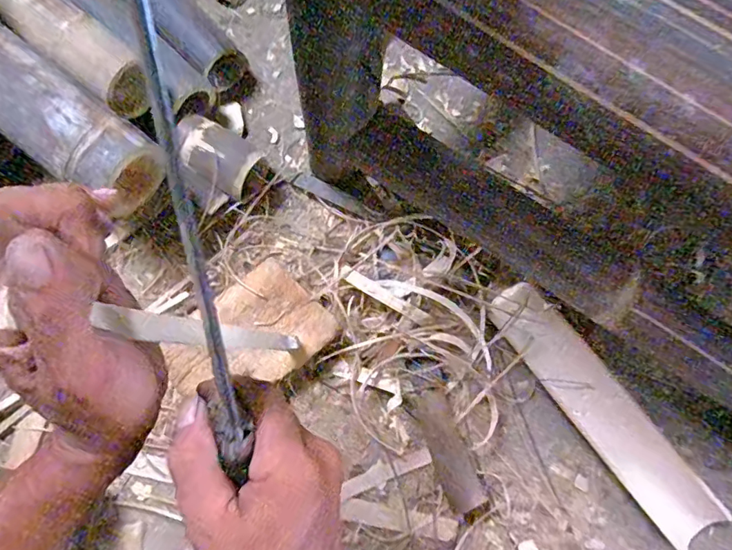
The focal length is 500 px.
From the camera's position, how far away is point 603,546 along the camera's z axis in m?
0.515

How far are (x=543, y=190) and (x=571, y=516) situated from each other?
0.363 metres

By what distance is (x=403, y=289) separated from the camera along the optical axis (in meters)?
0.547

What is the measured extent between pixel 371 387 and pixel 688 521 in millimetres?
353

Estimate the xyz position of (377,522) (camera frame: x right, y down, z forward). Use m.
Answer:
(0.012, 0.254, 0.511)

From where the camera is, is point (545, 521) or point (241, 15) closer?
point (545, 521)

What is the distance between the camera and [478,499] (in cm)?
52.4

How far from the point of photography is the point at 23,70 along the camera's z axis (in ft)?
1.532

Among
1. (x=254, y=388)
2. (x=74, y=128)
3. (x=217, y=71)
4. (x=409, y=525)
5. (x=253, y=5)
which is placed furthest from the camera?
(x=253, y=5)

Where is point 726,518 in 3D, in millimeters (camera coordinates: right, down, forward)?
(365, 247, 506)

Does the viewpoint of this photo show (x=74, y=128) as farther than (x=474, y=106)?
No

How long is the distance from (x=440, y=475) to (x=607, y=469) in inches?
7.01

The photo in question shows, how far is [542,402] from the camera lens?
0.539 m

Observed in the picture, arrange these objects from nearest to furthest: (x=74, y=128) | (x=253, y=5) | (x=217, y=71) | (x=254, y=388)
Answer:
1. (x=254, y=388)
2. (x=74, y=128)
3. (x=217, y=71)
4. (x=253, y=5)

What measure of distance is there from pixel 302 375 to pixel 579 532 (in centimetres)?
33.1

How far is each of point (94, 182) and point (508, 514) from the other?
523 millimetres

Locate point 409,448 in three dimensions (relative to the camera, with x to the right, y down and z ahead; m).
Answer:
(0.047, 0.185, 0.533)

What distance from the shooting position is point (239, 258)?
0.562 m

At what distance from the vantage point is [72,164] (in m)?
0.444

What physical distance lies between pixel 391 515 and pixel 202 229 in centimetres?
36.1

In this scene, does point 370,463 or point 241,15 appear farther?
point 241,15

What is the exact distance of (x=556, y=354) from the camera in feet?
1.779

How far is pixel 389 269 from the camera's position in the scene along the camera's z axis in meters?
0.569
